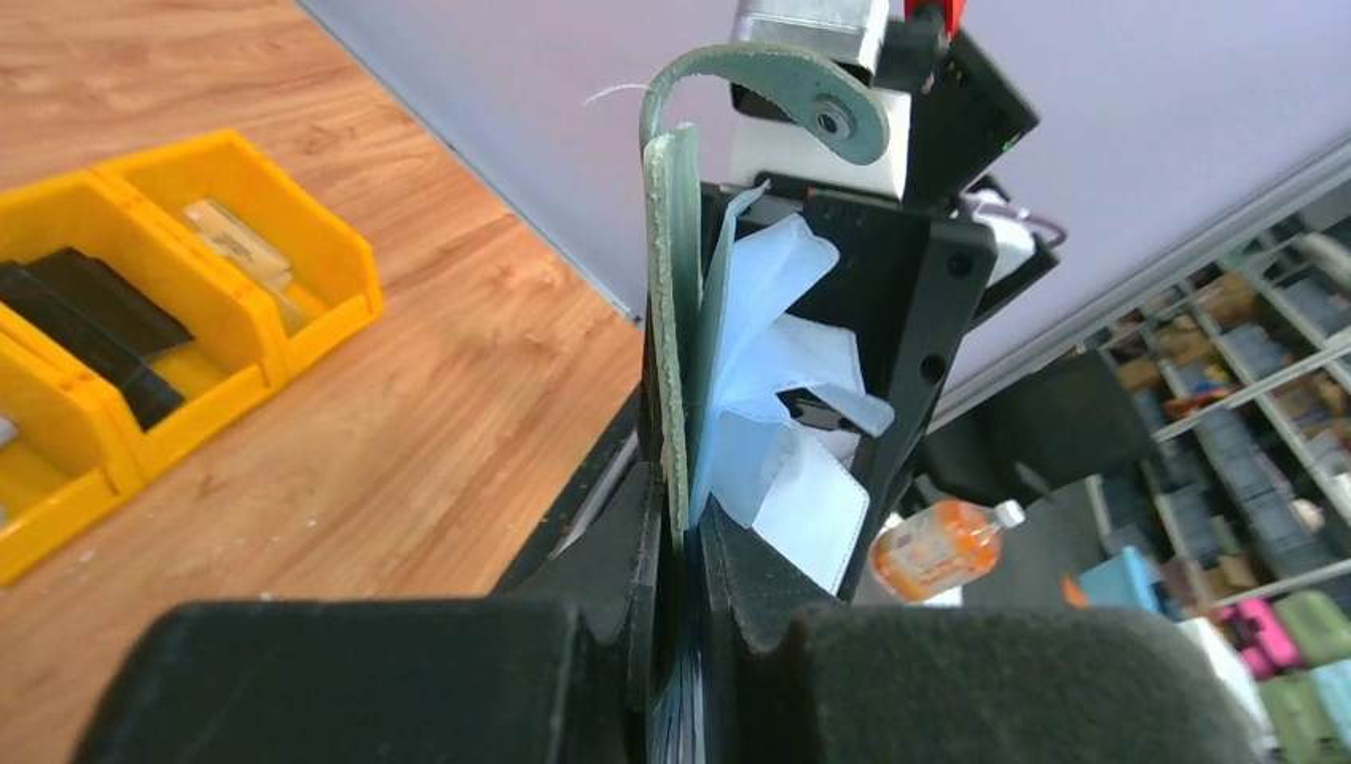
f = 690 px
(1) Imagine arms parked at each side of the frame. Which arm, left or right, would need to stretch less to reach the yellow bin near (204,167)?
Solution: Left
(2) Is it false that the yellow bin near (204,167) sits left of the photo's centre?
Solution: No
